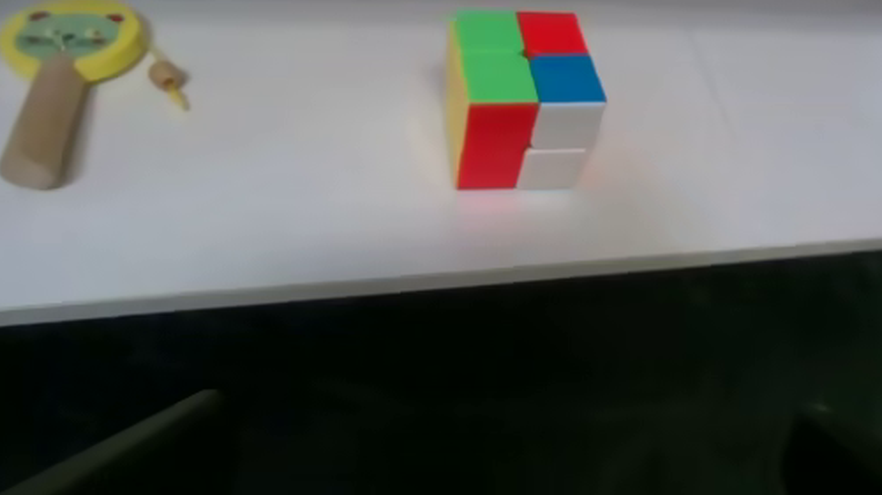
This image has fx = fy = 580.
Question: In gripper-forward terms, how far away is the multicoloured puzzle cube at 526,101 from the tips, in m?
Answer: 0.123 m

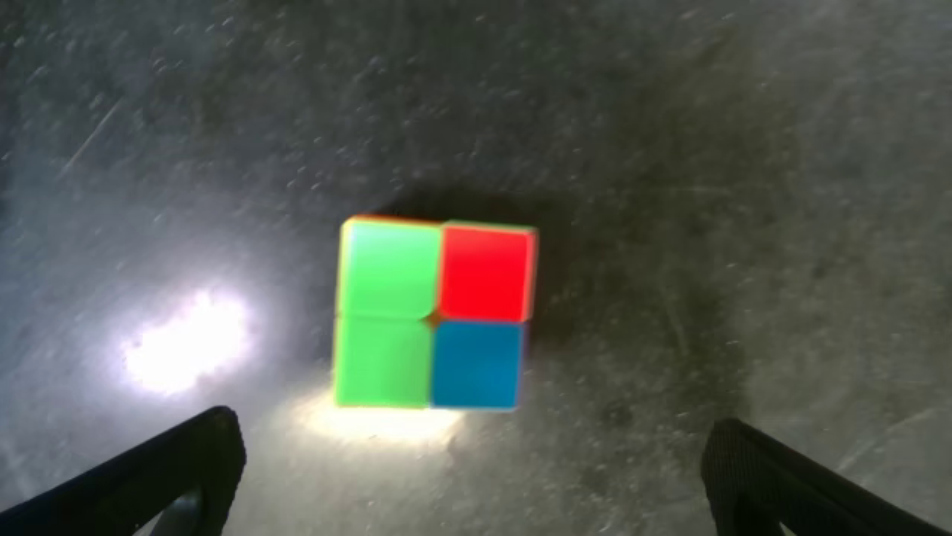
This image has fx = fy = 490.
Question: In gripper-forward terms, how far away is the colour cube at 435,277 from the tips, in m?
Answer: 0.039 m

